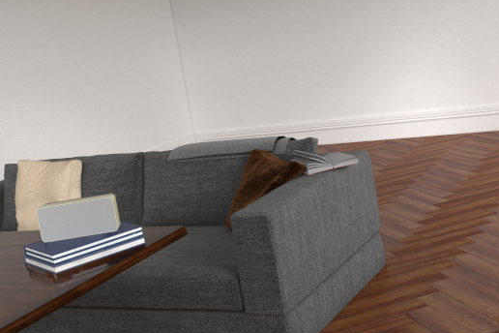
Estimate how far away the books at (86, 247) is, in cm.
302.6
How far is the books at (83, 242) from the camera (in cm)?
302.4
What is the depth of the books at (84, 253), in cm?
301.4
